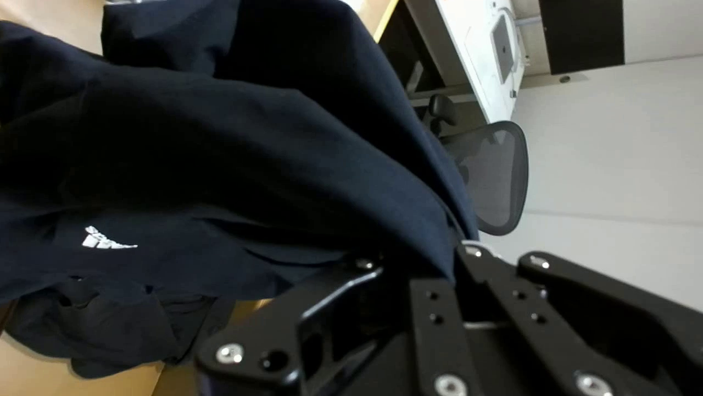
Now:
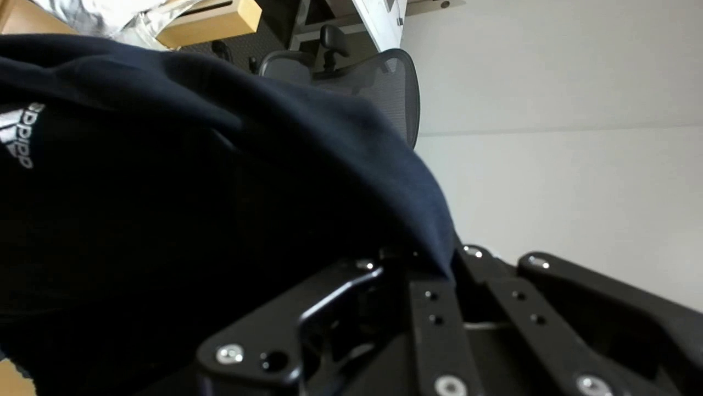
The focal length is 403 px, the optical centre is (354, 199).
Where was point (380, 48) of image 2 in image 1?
[489, 119]
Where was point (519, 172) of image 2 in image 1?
[645, 270]
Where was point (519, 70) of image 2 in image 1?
[650, 153]
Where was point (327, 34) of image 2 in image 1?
[436, 102]
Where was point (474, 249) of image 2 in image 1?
on the gripper
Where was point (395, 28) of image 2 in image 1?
[507, 100]
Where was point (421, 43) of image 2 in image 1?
[534, 120]
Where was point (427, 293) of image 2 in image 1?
on the gripper
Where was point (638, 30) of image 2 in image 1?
out of view
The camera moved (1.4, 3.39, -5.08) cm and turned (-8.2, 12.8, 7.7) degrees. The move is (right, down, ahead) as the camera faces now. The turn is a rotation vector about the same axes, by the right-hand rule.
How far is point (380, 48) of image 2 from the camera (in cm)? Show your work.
Same point in image 1: (489, 119)
Lens distortion: small
Without the rotation = (489, 119) rotated by (8.2, -12.8, -7.7) degrees = (382, 50)
Shift in x = 382 - 380 = 2 px, too small to triangulate
Depth ≈ 246.5 cm
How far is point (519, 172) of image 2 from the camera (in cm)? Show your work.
Same point in image 1: (645, 270)
Lens distortion: small
Without the rotation = (645, 270) rotated by (8.2, -12.8, -7.7) degrees = (526, 178)
Shift in x = 526 - 519 = 7 px, too small to triangulate
Depth ≈ 219.5 cm
